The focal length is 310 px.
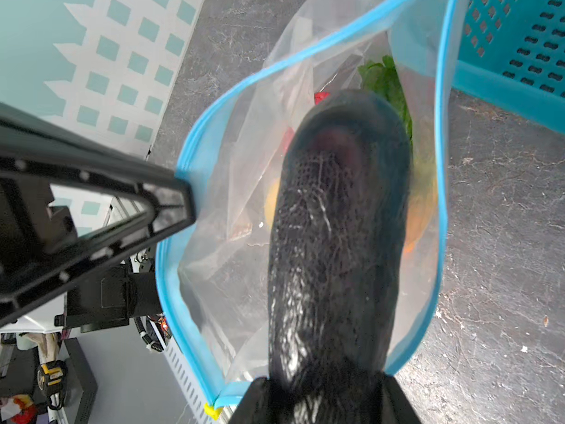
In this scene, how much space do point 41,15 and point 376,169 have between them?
65.9 cm

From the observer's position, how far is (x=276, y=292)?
0.283 feet

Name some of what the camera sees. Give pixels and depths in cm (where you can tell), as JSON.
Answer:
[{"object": "yellow slider", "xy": [212, 409]}, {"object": "dark eggplant", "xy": [335, 245], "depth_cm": 7.8}]

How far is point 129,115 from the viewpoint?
2.218 ft

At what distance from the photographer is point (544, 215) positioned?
20.5cm

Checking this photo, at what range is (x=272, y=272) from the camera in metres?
0.09

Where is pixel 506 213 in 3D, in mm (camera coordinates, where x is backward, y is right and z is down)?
(-222, 177, 1)

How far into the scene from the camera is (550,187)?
20.5cm

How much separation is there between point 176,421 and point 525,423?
470 millimetres

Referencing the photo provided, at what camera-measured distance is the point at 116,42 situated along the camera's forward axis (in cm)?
60.7

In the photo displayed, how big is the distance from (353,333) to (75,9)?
0.68m

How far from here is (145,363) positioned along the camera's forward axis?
1.881 feet

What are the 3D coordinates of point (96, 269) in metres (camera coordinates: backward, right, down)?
(-0.120, -0.065, 0.019)

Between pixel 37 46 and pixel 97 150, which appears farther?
pixel 37 46

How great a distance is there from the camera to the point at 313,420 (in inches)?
3.03

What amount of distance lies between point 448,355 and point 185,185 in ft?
0.80

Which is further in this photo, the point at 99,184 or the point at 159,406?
the point at 159,406

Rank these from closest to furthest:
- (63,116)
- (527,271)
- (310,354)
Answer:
(310,354) < (527,271) < (63,116)
